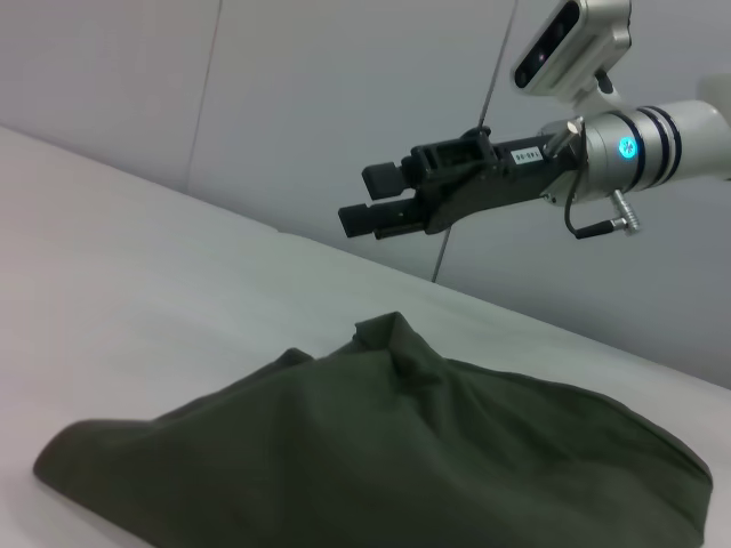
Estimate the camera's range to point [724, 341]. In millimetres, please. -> Estimated at 765 mm.
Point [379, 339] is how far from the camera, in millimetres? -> It's 412 mm away.
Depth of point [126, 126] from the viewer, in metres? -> Close to 1.027 m.
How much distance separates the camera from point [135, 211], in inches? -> Approximately 30.8 in.
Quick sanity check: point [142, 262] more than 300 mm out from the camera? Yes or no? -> yes
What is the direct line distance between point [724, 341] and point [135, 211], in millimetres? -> I get 663 mm.
